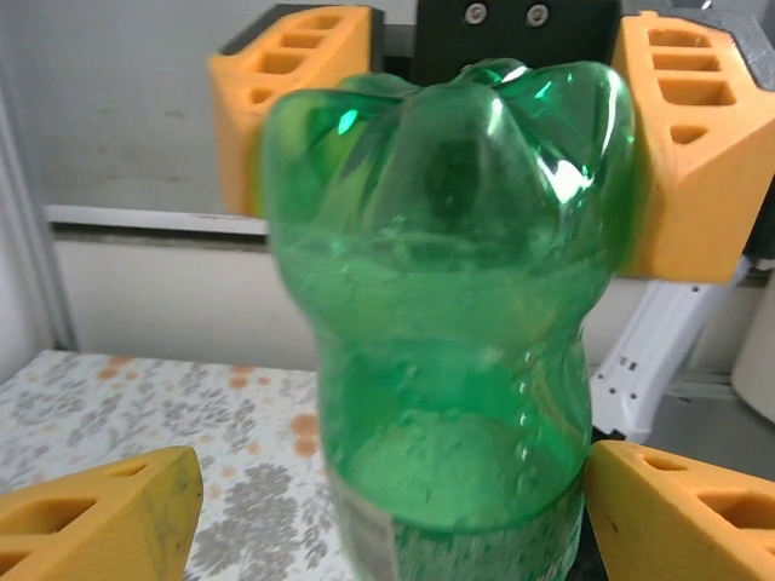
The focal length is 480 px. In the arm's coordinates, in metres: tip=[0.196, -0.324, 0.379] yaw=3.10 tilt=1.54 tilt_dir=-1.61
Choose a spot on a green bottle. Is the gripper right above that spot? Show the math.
Green bottle: at (453, 218)
Spot straight below the gripper: (392, 468)
Offset right in the image: about 0.005 m
Offset up in the image: about -0.012 m, after correcting for the viewing angle (in raw pixels, the point is above the landing spot)
Image right, in the arm's axes = (cos(yaw), sin(yaw)) = (cos(3.10), sin(3.10)) = (-0.999, 0.042)
Image up, in the arm's axes = (-sin(yaw), cos(yaw)) = (-0.042, -0.999)
Move = offset right * image right + offset up * image up = 0.005 * (-0.999, 0.042) + (-0.012) * (-0.042, -0.999) = (-0.004, 0.012) m
Goal = tip + move = (0.196, -0.324) + (-0.004, 0.012) = (0.192, -0.312) m
Length of the move = sqrt((-0.004)^2 + 0.012^2) = 0.013 m
Lined up (within 0.02 m)? 0.013 < 0.02, so yes
